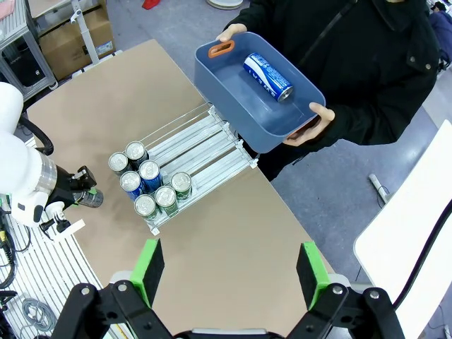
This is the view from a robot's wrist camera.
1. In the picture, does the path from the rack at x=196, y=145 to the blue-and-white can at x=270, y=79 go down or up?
Up.
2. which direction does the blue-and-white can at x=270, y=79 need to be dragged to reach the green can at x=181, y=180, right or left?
Left.
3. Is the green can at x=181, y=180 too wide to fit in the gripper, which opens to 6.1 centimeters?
No.
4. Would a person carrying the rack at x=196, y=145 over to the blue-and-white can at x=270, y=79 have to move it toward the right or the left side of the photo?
Right.
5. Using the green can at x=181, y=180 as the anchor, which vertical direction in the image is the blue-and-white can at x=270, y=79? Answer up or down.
Up.
